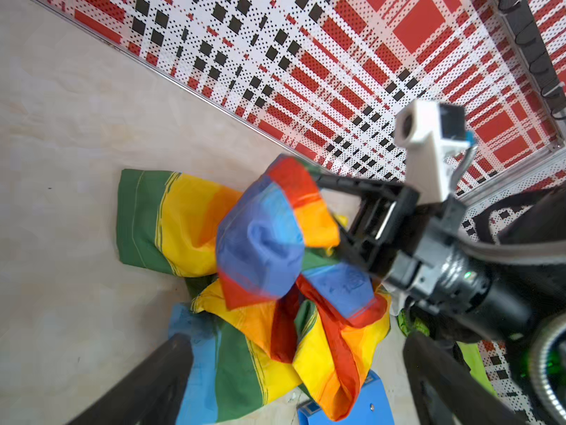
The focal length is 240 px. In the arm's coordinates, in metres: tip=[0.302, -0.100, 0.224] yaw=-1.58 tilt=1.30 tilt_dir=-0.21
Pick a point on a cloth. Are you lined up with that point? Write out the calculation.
Cloth: pixel (263, 344)
Going straight down, the gripper lands at: (162, 412)
Gap right in the image ≈ 0.063 m
Gap up in the image ≈ 0.047 m
Image right, in the arm's axes = (cos(yaw), sin(yaw)) = (cos(-1.58), sin(-1.58)) = (-0.009, -1.000)
Image up, in the arm's axes = (-sin(yaw), cos(yaw)) = (1.000, -0.009)
Move = gap right × image right + gap up × image up = 0.063 × (-0.009, -1.000) + 0.047 × (1.000, -0.009) = (0.046, -0.063) m
Goal = tip + move = (0.302, -0.100) + (0.046, -0.063) = (0.348, -0.163) m
Distance to move = √(0.046² + (-0.063)²) = 0.078 m
Lined up (within 0.02 m)? 0.078 ≥ 0.02, so no
